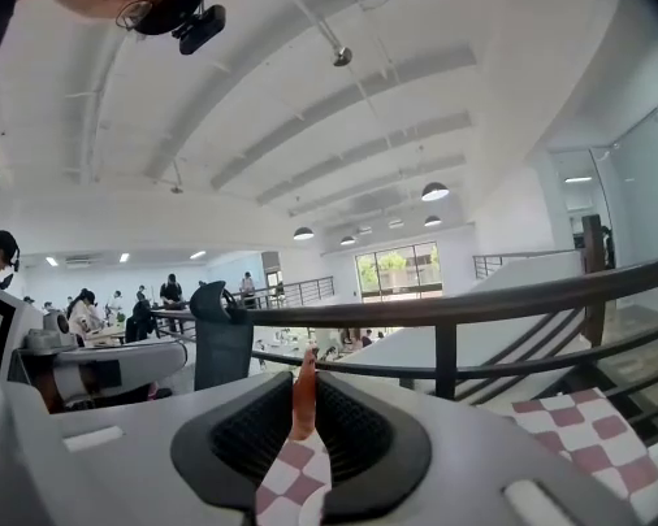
Input: depth of the spot at pixel [251, 177]
[cm] Don't use digits.
Output: four hundred twelve centimetres
Input: depth of the spot at pixel [236, 283]
[cm] Don't use digits.
Output: five hundred forty-five centimetres
Input: depth of the spot at pixel [202, 195]
[cm] Don't use digits.
Output: three hundred ninety-two centimetres
Input: depth of the spot at pixel [147, 122]
[cm] Don't use digits.
Output: one hundred seventy-one centimetres
